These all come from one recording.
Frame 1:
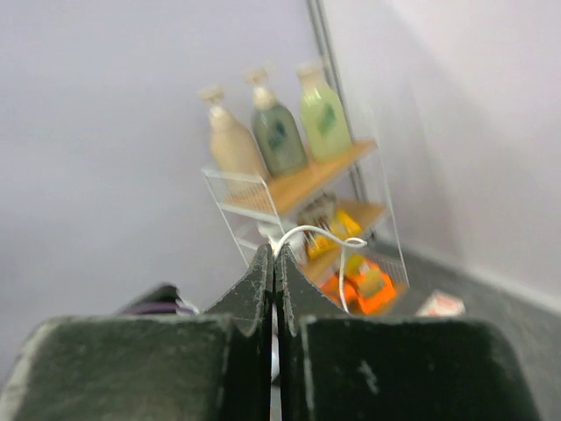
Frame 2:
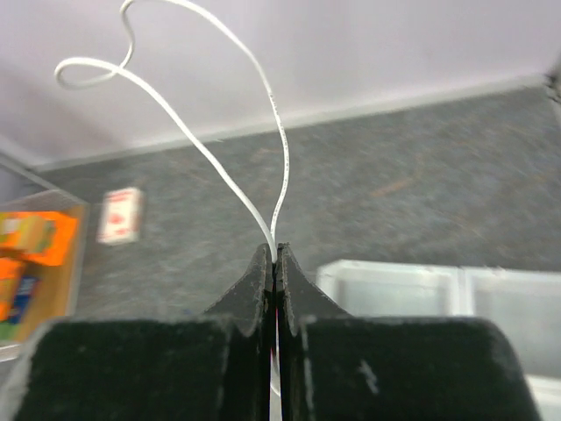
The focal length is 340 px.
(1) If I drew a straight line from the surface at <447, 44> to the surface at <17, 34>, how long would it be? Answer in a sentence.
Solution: The 3D distance between the surface at <447, 44> and the surface at <17, 34> comes to 0.679m.
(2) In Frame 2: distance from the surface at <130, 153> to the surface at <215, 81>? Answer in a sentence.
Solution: The Euclidean distance from the surface at <130, 153> to the surface at <215, 81> measures 0.298m.
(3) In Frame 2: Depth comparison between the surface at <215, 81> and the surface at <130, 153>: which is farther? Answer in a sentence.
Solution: Seen from the camera, of the surface at <215, 81> and the surface at <130, 153> the further one is the surface at <130, 153>.
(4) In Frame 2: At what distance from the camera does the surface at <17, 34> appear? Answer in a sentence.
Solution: The surface at <17, 34> is at a depth of 0.539m.
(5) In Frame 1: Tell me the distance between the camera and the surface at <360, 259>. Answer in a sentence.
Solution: The camera sees the surface at <360, 259> at a depth of 0.870m.
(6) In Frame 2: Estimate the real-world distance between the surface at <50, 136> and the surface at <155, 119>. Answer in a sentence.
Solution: In the real scene, the surface at <50, 136> and the surface at <155, 119> are separated by 0.271m, point to point.
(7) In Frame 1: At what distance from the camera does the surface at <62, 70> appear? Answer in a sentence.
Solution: The camera sees the surface at <62, 70> at a depth of 0.607m.
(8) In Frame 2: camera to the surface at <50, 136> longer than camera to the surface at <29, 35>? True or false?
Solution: true
